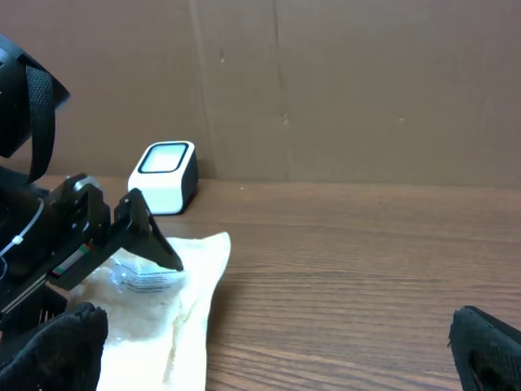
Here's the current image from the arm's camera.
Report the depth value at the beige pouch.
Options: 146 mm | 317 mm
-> 317 mm
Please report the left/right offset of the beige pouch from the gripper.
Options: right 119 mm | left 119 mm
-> left 119 mm
